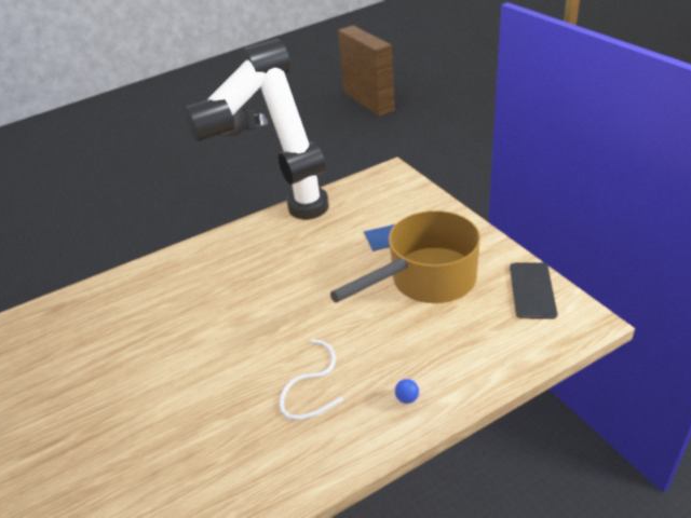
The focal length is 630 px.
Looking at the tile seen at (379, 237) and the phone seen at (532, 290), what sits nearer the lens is the phone.
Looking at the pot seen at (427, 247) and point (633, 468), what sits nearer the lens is the pot seen at (427, 247).
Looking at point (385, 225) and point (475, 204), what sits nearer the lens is point (385, 225).
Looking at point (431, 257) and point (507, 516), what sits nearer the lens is point (431, 257).
